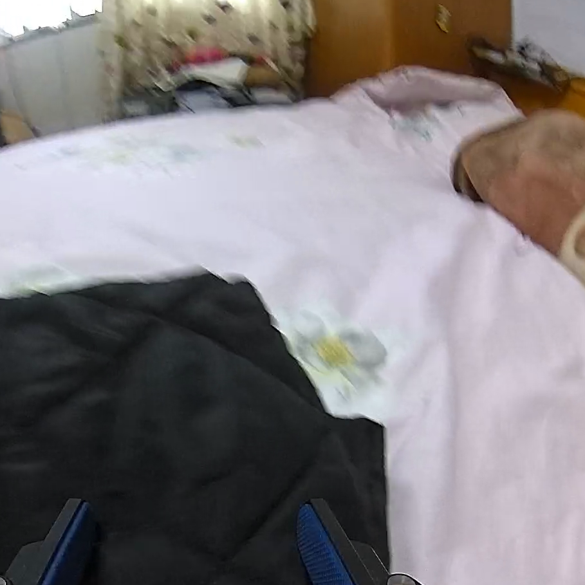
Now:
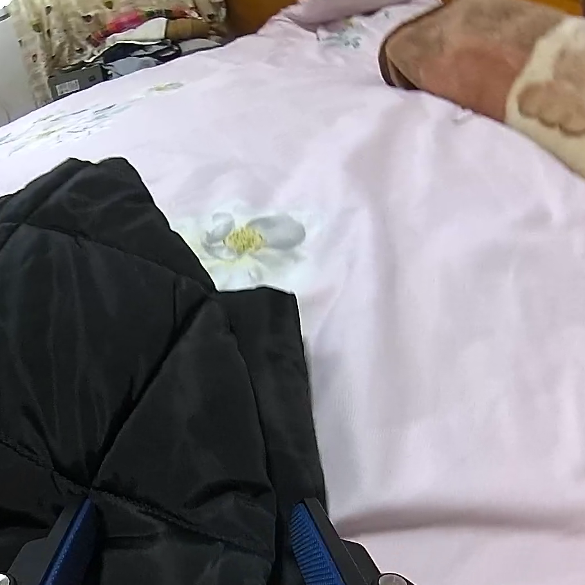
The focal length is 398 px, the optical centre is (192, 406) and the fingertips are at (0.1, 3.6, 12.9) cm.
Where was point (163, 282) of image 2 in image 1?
[292, 402]
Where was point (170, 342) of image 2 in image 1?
[303, 465]
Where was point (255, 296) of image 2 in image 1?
[357, 425]
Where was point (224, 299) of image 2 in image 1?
[338, 427]
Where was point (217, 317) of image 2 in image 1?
[336, 445]
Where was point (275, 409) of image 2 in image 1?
[370, 532]
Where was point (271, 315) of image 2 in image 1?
[368, 446]
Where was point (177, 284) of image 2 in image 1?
[302, 407]
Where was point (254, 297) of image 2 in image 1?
[356, 426]
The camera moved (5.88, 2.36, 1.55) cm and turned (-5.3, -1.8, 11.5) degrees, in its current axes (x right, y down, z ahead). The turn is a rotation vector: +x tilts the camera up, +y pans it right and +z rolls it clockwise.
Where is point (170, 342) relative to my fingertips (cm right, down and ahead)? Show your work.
In image 1: (303, 465)
Lens distortion: small
Corrected for the turn = (303, 465) rotated by (5.3, 1.8, -11.5) degrees = (322, 404)
Disparity in x = 322 - 170 = 152 px
Pixels from centre = 322 - 192 = 130 px
Depth = (focal length * move right - pixels from centre * move ahead) / disparity = (398 * 5.88 - 130 * 1.55) / 152 = (2340.24 - 201.5) / 152 = 2138.74 / 152 = 14.1 cm
Right of the camera = (x - centre x) * depth / focal length = (170 - 192) * 14.1 / 398 = -0.8 cm
Down from the camera = (y - centre y) * depth / focal length = (342 - 406) * 14.1 / 398 = -2.3 cm
From the fingertips = (right, down, depth) - fingertips = (-0.8, -2.3, 14.1) - (0.1, 3.6, 12.9) = (-0.9, -5.9, 1.2) cm
Is that point where the fingertips would close? no
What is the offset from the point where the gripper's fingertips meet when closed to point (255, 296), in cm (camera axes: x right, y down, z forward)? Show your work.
In image 1: (357, 425)
Lens distortion: too large to triangulate
Depth by eye ~ 16.0 cm
Right of the camera ~ 2.6 cm
Down from the camera ~ -4.6 cm
From the fingertips = (right, down, depth) - fingertips = (2.6, -4.6, 16.0) - (0.1, 3.6, 12.9) = (2.5, -8.2, 3.1) cm
Is that point where the fingertips would close? no
